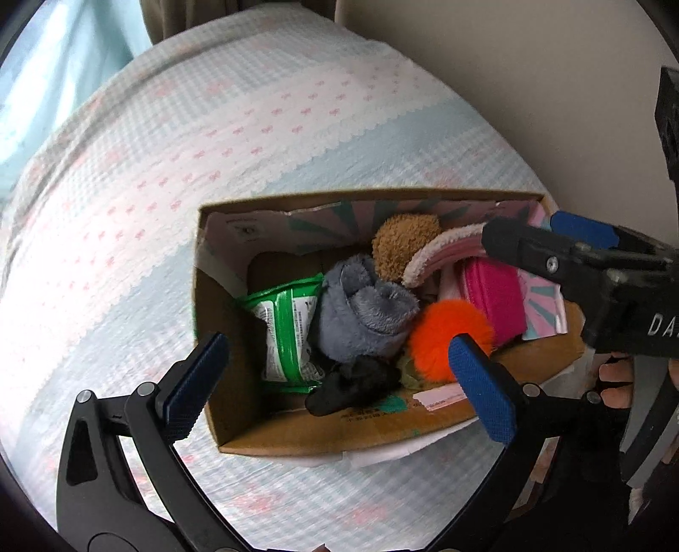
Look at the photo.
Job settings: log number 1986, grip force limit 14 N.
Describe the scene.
An open container of soft, colourful items sits on a patterned fabric surface with pale blue and pink bands. Black gripper jaws with blue pads reach in from the edges of the view. A plain wall is visible at the upper right.
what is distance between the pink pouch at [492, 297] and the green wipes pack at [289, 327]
160 millimetres
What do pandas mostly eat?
Mostly bamboo.
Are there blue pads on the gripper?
Yes, there are.
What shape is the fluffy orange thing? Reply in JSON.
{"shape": "round"}
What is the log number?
The log number is 1986.
